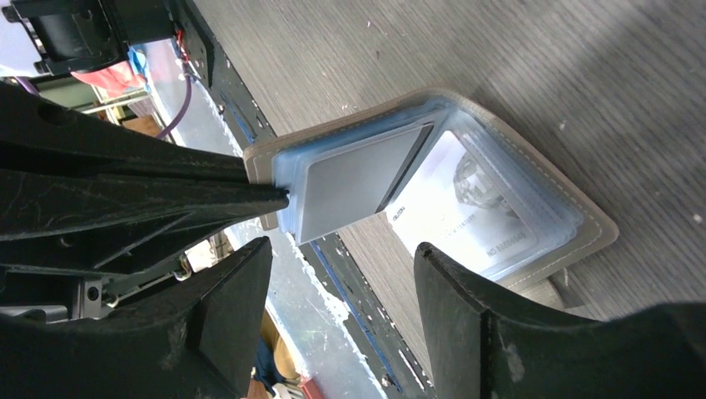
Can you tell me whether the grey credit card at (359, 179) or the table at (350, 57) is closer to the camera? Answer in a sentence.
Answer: The grey credit card is closer.
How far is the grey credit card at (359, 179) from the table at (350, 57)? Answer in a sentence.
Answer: My estimate is 8.1cm.
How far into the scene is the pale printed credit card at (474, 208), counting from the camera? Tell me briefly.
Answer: Approximately 15.6cm.
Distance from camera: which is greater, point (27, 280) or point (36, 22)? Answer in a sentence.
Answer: It would be point (36, 22).
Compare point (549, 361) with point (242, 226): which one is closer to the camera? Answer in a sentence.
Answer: That's point (549, 361).
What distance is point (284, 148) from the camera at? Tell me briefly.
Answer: Estimated at 12.2cm.
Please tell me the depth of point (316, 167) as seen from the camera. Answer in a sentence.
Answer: It's about 13.5cm away.
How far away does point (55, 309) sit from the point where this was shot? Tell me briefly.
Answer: Approximately 13.9cm.
